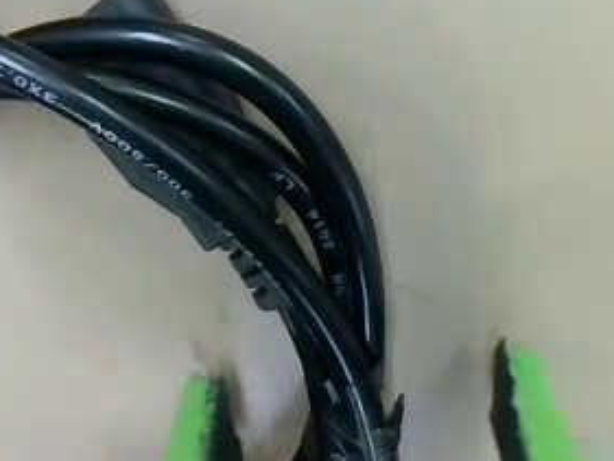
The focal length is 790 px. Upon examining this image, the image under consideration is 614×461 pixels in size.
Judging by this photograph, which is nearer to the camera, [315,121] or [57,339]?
[315,121]

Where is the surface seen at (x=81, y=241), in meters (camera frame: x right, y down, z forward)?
(-0.044, 0.002, 0.150)

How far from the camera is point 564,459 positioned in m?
0.112

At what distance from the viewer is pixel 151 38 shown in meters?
0.120

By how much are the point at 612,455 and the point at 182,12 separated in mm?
134

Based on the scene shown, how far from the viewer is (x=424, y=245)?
0.150 metres

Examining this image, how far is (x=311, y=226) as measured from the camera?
13.6 centimetres

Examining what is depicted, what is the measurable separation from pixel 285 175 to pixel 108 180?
0.119 ft

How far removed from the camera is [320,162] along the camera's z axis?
0.129m

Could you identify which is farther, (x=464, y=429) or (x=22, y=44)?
(x=464, y=429)

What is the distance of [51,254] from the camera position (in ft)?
0.496

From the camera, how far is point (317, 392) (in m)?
0.141

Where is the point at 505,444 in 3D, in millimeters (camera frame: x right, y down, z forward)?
(35, 38, 135)

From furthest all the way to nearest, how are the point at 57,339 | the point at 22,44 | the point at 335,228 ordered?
1. the point at 57,339
2. the point at 335,228
3. the point at 22,44

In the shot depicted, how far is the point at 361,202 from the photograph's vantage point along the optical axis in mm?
133

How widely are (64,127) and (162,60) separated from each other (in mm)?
30

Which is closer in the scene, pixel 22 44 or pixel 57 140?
pixel 22 44

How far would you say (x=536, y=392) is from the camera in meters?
0.133

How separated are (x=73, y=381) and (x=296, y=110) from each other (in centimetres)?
7.9

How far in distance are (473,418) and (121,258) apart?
80 millimetres

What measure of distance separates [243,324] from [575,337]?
6.8 cm

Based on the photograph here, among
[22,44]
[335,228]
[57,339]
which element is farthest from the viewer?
[57,339]

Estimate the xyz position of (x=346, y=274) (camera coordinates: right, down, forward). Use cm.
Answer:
(0.7, 0.8, 13.7)
